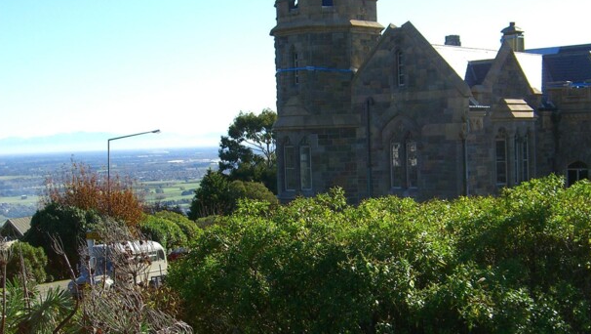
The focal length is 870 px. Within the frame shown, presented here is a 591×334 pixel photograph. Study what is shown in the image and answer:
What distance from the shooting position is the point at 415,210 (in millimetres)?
15135

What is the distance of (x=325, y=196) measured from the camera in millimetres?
15618

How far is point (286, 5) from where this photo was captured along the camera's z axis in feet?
98.6

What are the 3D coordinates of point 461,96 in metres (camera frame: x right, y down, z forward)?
(5.05, -2.15, 26.45)

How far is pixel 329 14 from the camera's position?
97.4 feet

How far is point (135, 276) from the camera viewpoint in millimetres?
7727

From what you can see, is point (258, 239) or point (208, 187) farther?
point (208, 187)

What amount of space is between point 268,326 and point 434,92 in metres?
15.8

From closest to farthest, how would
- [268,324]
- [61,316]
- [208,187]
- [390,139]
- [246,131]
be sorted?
[61,316], [268,324], [390,139], [208,187], [246,131]

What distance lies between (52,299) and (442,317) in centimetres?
489

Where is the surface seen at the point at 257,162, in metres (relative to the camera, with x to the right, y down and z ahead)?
(-2.99, -0.34, 70.33)

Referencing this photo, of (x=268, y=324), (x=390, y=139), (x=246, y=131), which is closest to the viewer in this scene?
(x=268, y=324)

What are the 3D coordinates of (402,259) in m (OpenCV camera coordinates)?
(1.41, 1.22, 11.48)

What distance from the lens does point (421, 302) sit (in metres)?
10.8

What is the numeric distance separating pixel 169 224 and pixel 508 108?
13488 mm

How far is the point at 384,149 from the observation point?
28.8 metres

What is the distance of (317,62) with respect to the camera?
98.2 ft

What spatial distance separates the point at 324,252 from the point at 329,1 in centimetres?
1933

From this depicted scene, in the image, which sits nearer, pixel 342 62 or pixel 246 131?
pixel 342 62

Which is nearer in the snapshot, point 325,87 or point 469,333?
point 469,333

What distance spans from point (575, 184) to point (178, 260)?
7227 mm

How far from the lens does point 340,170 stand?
30.1 meters

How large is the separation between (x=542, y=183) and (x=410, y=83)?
1322 cm
